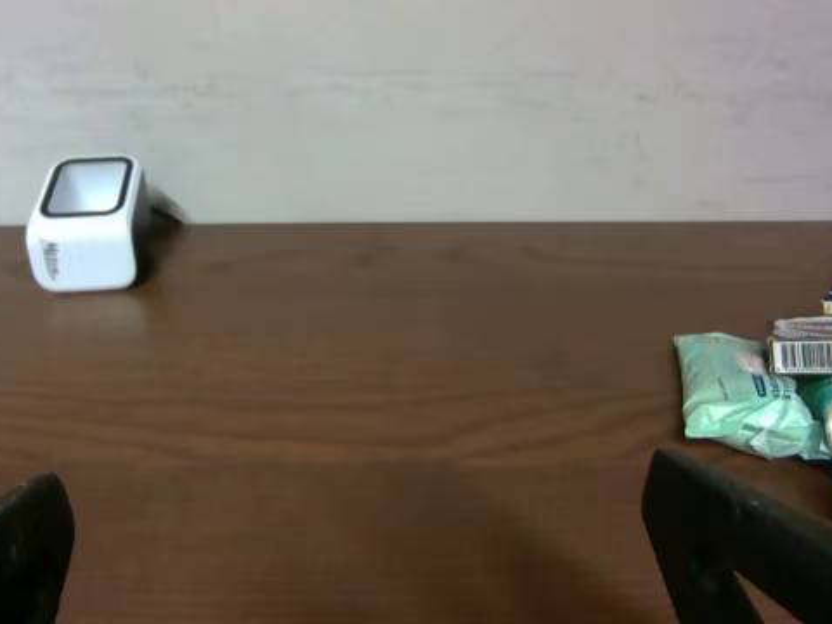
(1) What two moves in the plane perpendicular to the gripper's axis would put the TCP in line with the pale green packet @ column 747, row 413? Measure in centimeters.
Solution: 23 centimeters right; 11 centimeters down
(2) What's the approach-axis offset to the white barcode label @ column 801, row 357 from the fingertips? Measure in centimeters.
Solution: 22 centimeters
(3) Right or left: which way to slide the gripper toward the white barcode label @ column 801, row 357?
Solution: Right
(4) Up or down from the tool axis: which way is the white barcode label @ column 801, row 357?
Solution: Down
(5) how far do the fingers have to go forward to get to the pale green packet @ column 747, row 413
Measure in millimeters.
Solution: 191 millimeters
